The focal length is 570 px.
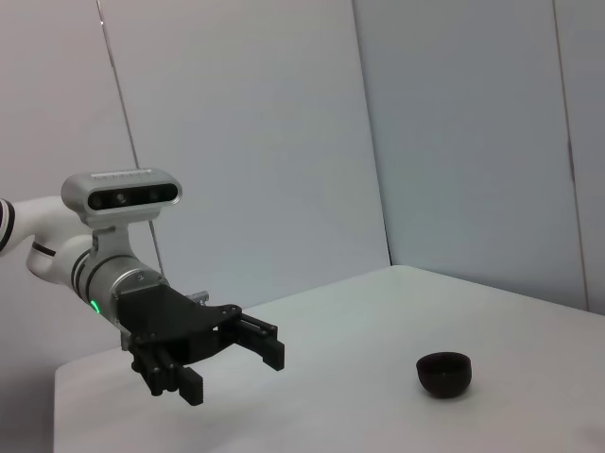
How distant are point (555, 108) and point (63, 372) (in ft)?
2.374

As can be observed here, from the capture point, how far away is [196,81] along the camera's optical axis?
2.844 feet

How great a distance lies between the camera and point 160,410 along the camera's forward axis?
0.625 metres

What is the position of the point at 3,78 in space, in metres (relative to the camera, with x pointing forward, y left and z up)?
(0.761, 0.402, 0.197)

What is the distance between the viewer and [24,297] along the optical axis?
80.0 cm

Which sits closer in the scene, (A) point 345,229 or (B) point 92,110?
(B) point 92,110

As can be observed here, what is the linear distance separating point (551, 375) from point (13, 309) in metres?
0.684

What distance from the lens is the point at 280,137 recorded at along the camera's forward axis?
0.933 meters

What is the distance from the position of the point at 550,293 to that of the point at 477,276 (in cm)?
12.7

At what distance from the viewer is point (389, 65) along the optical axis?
3.034 feet

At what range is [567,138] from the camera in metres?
0.672

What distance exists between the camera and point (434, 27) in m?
0.817

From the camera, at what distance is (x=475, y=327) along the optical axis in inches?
27.52

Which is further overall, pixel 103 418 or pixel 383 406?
pixel 103 418

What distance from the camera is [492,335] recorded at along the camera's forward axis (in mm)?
665

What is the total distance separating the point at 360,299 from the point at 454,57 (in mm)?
377

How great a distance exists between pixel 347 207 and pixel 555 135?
1.289 ft

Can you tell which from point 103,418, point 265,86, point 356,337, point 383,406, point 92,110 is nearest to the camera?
point 383,406

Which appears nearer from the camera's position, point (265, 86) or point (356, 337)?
point (356, 337)

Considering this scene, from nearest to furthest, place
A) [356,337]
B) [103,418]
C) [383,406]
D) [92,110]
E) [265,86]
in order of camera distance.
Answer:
1. [383,406]
2. [103,418]
3. [356,337]
4. [92,110]
5. [265,86]

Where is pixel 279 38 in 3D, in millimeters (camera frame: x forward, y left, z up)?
(916, 47, 303)

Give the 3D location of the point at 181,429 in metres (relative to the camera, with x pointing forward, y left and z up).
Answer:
(0.572, 0.127, -0.201)

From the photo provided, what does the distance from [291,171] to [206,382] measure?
1.308ft
